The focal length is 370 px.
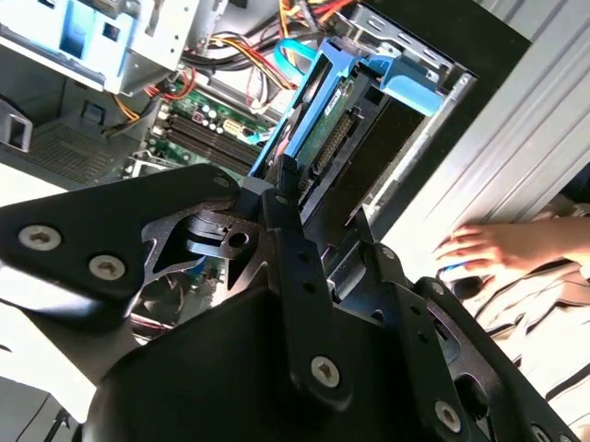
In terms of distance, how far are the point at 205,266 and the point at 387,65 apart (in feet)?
1.517

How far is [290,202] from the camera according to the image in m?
0.123

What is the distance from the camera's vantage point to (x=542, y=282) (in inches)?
22.17

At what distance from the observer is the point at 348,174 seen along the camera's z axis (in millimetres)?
136

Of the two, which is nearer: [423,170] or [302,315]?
[302,315]

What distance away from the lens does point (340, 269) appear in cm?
13.9

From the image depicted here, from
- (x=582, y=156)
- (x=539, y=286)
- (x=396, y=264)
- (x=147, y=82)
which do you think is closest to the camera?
(x=396, y=264)

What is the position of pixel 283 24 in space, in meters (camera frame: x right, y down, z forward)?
(-0.009, -0.177, 0.329)

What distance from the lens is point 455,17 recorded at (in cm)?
24.3

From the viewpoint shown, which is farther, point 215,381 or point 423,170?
point 423,170

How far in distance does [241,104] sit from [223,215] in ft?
1.167

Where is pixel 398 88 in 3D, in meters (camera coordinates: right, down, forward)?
(0.034, -0.042, 0.116)

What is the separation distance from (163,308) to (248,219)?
36.7 centimetres

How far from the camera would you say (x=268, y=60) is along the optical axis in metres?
0.355

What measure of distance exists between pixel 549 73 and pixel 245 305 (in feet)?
1.645

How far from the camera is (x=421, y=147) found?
0.292 metres

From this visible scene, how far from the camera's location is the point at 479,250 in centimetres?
48.9

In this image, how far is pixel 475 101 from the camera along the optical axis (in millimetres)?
270

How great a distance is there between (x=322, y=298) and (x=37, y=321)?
0.180 feet

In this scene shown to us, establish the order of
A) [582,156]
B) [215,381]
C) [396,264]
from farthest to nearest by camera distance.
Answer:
[582,156]
[396,264]
[215,381]

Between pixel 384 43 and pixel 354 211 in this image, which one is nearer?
pixel 354 211

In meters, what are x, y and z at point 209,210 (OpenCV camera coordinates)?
(-0.024, -0.002, 0.104)

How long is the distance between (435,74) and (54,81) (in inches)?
15.30
